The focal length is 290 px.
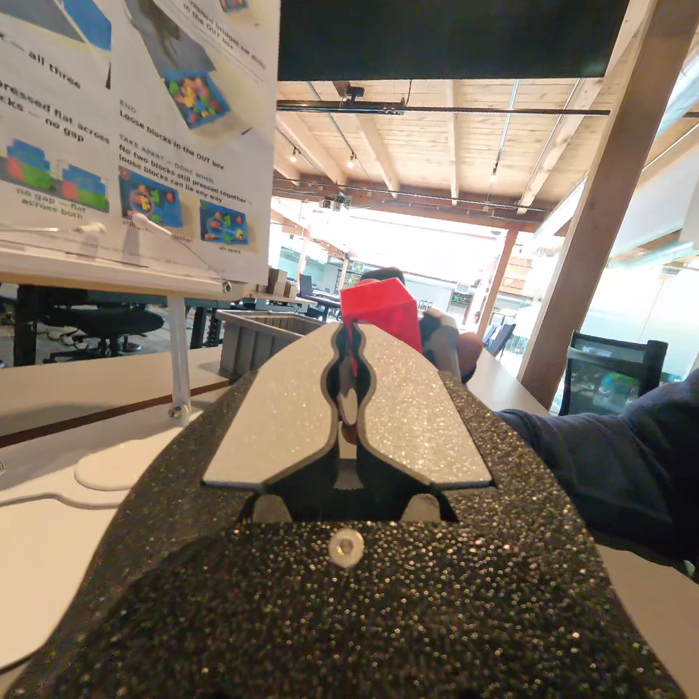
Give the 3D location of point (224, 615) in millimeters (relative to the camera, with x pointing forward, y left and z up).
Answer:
(42, 18, -38)

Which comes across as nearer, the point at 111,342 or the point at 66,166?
the point at 66,166

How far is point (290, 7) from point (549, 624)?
3.354 meters

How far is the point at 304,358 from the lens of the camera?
100 millimetres

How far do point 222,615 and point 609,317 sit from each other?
467.6cm

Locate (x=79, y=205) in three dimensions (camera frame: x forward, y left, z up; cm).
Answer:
(19.7, 18.2, 9.7)

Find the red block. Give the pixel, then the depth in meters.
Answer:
(381,306), 0.127 meters

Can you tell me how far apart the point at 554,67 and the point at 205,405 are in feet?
8.546

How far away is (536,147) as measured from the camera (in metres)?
3.909

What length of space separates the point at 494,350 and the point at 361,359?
249.1 cm

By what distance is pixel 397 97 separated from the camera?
3465mm

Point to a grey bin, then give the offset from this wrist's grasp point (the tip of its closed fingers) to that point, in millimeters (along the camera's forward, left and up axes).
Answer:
(263, 333), offset (339, 140, 15)

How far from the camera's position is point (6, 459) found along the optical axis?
0.213m

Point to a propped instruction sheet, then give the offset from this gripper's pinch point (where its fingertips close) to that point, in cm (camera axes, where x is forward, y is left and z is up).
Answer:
(151, 132), offset (8.6, 15.4, 15.8)

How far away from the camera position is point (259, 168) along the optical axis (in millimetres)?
309

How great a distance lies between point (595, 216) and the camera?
146.8cm

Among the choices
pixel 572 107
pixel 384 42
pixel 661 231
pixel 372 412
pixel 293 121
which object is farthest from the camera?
pixel 293 121

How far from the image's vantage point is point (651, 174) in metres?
3.630

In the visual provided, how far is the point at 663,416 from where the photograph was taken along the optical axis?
0.300 m

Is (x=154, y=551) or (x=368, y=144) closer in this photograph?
(x=154, y=551)
